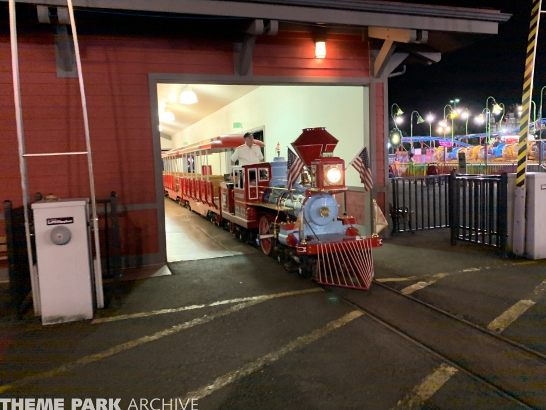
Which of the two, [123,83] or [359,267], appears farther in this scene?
[123,83]

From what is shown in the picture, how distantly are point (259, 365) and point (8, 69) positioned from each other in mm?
6568

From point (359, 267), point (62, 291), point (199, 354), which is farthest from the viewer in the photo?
point (359, 267)

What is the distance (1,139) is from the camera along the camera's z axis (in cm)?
689

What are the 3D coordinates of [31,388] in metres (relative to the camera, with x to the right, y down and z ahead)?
(-2.22, 1.68, 3.68)

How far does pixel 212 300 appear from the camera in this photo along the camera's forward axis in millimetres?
5791

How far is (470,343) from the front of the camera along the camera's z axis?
423cm

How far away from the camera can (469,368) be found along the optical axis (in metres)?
3.74

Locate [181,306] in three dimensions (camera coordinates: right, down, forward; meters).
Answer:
(-1.29, 1.42, 5.60)

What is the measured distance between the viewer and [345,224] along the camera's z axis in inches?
272

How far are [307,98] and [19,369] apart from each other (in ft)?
33.5

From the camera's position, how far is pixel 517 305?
518 cm

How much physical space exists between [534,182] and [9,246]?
849 centimetres

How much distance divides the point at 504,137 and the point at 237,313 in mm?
49083

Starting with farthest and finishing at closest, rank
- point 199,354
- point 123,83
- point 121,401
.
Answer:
1. point 123,83
2. point 199,354
3. point 121,401

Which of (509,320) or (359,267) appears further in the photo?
(359,267)

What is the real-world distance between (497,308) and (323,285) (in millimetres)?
2380

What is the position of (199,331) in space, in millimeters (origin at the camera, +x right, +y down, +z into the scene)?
(-874, 1505, 4772)

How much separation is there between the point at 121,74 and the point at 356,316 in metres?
5.96

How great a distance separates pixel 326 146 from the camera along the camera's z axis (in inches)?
260

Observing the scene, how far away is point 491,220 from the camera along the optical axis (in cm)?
809

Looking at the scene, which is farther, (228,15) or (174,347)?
(228,15)

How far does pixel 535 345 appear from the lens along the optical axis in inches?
163
